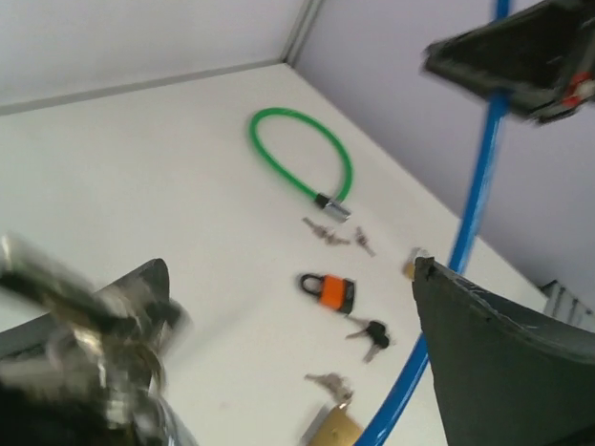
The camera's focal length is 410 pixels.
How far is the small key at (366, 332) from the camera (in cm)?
51.5
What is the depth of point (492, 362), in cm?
9.0
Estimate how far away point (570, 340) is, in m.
0.074
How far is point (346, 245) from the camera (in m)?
0.614
